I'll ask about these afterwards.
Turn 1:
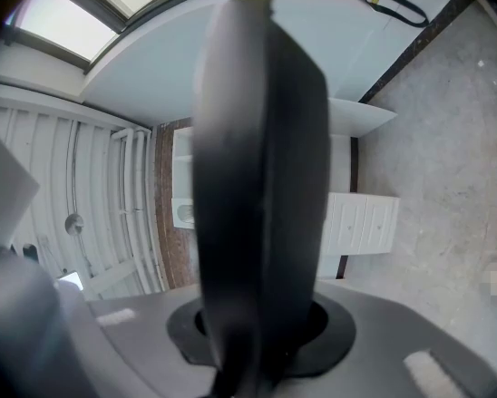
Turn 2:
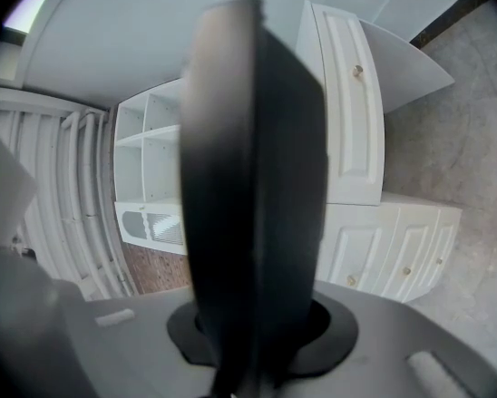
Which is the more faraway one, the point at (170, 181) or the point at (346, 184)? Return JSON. {"estimate": "point at (170, 181)"}
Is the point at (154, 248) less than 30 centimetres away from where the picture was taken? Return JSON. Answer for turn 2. {"estimate": false}
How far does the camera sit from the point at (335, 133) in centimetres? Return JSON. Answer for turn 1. {"estimate_cm": 111.8}
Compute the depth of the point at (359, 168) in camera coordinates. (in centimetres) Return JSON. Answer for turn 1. {"estimate_cm": 110.4}
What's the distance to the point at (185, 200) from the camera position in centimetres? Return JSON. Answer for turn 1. {"estimate_cm": 128.8}
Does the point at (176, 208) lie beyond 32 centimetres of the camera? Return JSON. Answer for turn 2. {"estimate": true}
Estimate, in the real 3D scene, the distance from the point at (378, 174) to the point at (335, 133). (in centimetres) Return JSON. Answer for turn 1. {"estimate_cm": 56.5}
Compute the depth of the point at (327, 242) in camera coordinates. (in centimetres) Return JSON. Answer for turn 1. {"estimate_cm": 71.7}
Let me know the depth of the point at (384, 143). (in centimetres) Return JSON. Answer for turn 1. {"estimate_cm": 73.9}
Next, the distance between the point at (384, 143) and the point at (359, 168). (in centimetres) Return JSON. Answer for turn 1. {"estimate_cm": 39.2}
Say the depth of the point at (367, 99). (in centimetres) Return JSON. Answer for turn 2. {"estimate_cm": 20.0}
